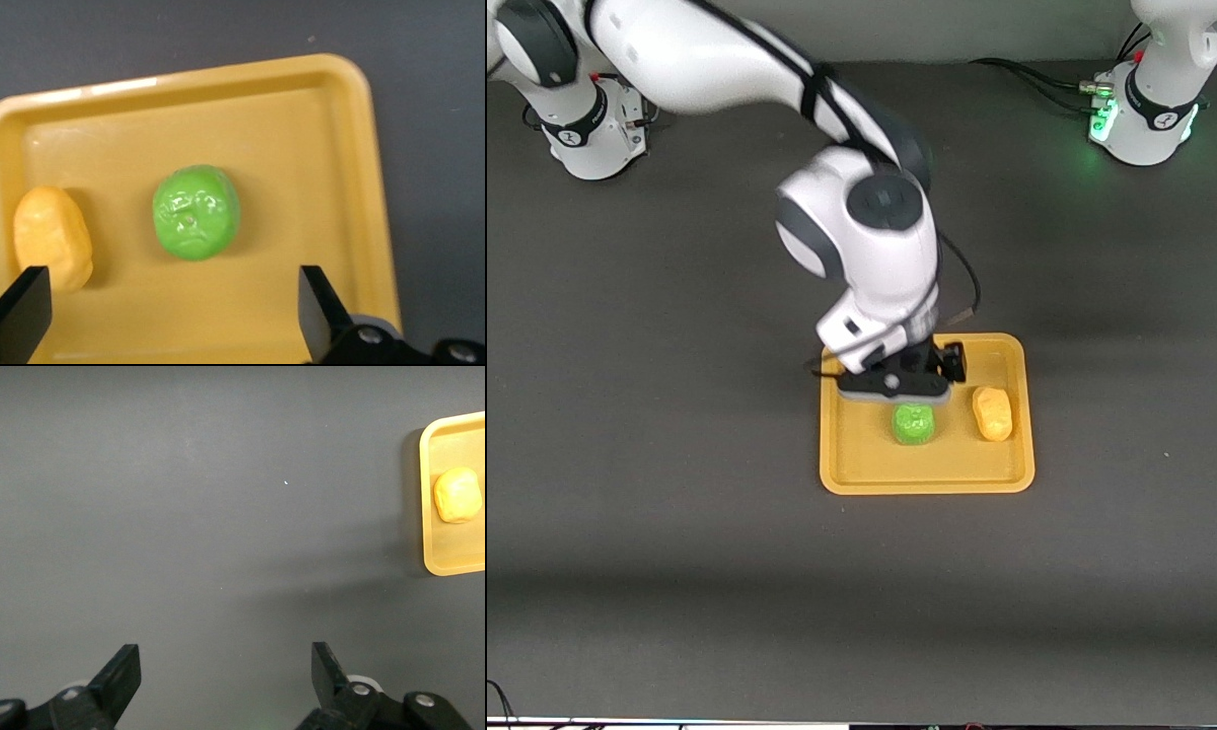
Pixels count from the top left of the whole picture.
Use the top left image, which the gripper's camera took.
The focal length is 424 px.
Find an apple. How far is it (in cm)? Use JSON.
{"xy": [197, 211], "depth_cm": 30.5}
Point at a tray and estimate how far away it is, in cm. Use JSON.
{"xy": [168, 85], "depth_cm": 35.5}
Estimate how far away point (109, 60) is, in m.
0.383
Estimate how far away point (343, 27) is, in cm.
36.5
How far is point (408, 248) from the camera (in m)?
0.357
